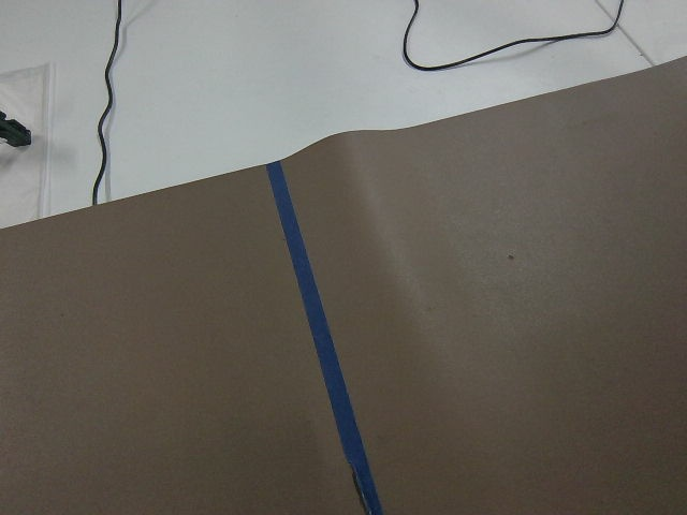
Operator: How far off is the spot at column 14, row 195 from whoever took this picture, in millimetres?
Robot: Roughly 474 mm.
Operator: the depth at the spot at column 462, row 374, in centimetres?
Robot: 26.6 cm.
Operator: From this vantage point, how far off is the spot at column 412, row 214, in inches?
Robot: Estimated at 12.5 in.
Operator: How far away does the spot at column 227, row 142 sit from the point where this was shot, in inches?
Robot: I'd estimate 19.6 in.
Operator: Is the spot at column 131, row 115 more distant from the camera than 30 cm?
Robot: yes
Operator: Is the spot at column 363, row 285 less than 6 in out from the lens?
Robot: no
